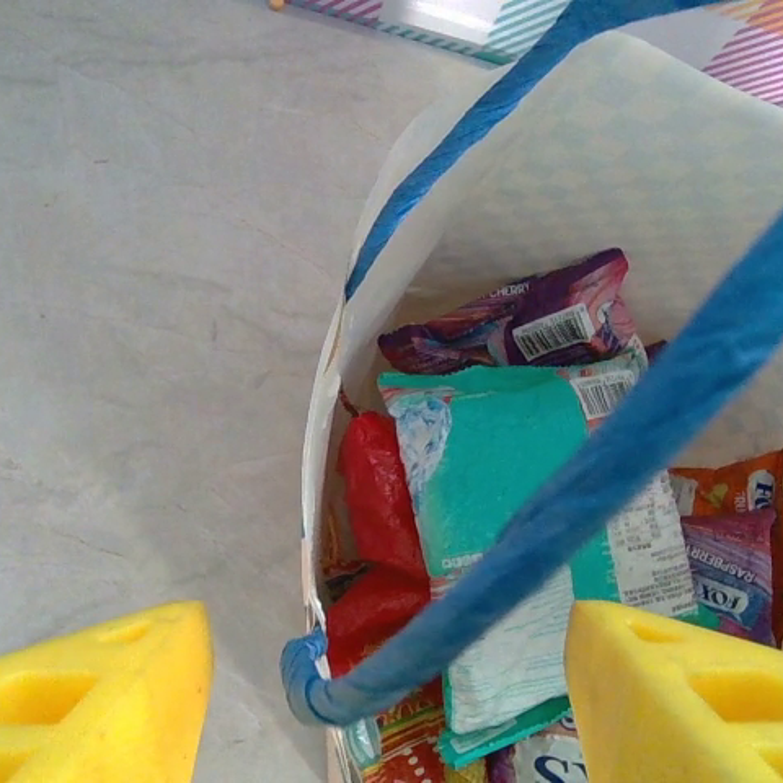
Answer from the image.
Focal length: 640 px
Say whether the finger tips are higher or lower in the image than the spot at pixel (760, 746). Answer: Higher.
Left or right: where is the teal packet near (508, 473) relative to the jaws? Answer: Right.
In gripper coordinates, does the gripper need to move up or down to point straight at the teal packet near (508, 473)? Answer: Down.
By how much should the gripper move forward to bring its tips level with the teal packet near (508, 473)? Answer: 0.14m.
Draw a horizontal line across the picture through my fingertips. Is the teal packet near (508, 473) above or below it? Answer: Above.
